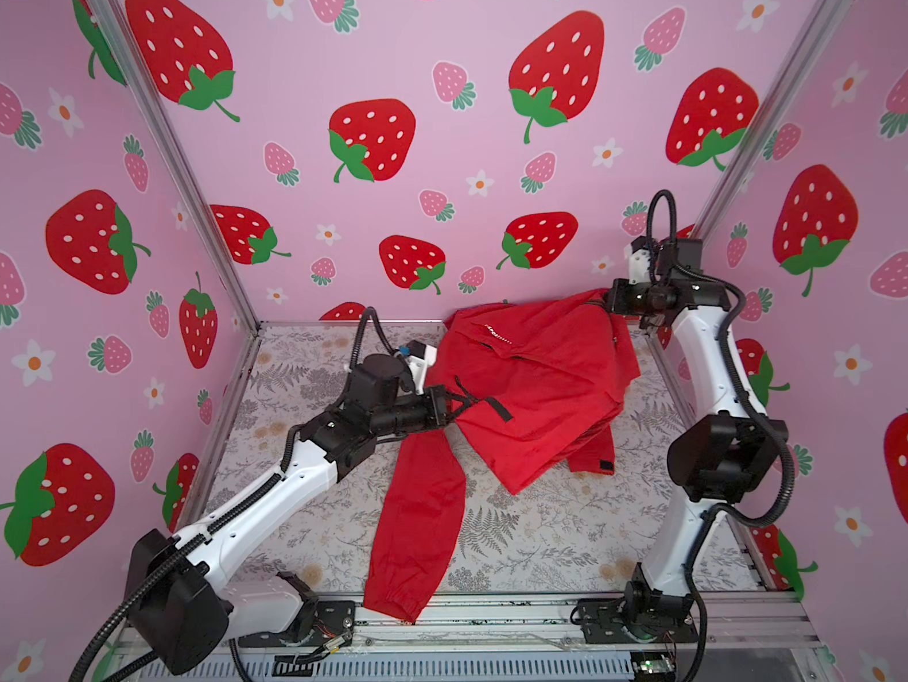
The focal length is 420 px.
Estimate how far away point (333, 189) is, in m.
0.953
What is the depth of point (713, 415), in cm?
51.5
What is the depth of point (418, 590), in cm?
76.8
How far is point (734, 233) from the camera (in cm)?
94.0
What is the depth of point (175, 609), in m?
0.385
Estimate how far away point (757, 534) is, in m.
0.879
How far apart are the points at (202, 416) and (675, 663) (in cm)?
108.1
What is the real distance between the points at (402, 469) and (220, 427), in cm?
50.3
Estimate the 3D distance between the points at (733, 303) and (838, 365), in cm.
25.7
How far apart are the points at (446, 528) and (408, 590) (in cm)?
13.5
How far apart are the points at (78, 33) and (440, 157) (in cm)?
63.6
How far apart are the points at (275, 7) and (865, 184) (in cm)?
102.1
